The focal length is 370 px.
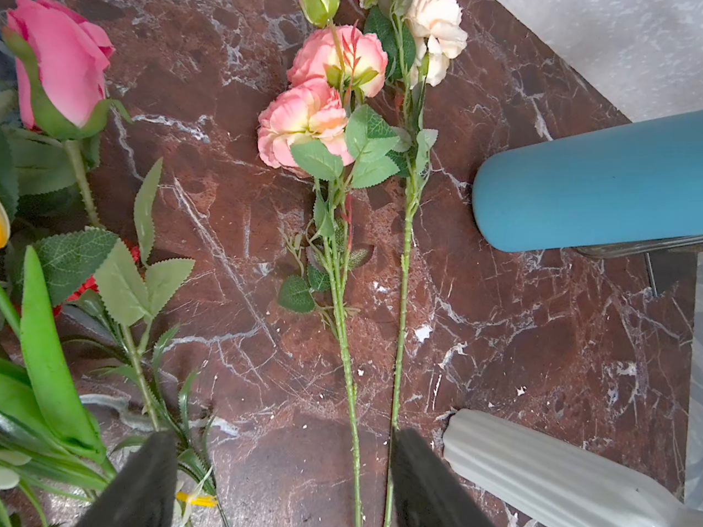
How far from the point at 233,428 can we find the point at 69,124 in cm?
21.8

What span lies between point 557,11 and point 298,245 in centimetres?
43.8

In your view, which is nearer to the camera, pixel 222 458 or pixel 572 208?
pixel 222 458

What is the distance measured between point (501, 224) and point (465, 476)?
22.7cm

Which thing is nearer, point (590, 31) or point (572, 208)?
point (572, 208)

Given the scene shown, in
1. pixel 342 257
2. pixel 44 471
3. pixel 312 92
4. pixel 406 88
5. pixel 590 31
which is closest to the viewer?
pixel 44 471

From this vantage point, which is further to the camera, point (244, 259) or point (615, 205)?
point (615, 205)

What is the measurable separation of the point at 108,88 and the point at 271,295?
0.597ft

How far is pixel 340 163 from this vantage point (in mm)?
274

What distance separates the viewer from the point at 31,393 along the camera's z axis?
0.518 ft

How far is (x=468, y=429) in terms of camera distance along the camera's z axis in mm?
378

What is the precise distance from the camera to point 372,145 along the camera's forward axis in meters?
0.269

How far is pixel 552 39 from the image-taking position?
518mm

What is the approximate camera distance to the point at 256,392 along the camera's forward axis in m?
0.282

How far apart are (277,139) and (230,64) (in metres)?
0.075

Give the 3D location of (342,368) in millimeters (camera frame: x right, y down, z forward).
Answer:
(-10, 84, 328)

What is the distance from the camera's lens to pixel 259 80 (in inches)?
11.20

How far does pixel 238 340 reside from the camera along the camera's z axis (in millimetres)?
273

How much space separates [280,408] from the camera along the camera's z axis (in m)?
0.293

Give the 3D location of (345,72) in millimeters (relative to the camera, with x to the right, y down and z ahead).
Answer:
(-6, -134, 274)

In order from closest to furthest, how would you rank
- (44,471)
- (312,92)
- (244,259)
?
1. (44,471)
2. (312,92)
3. (244,259)

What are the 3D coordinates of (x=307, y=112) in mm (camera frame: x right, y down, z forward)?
(-32, -99, 254)

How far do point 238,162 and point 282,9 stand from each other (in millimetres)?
133
